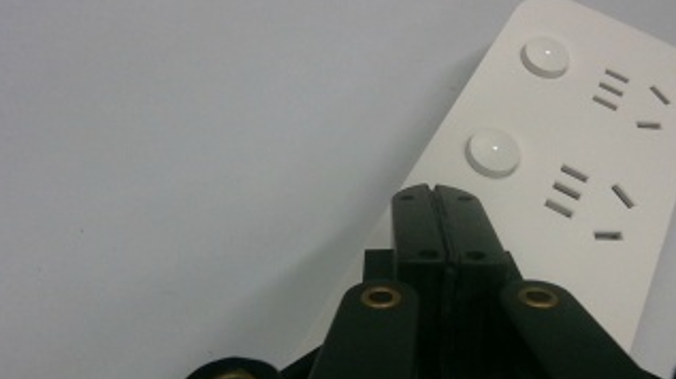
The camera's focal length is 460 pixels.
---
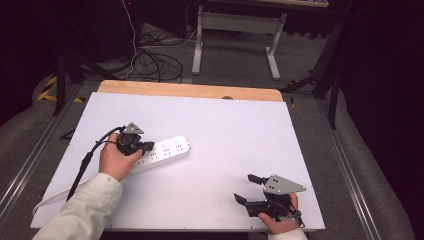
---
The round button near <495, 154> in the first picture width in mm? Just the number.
15
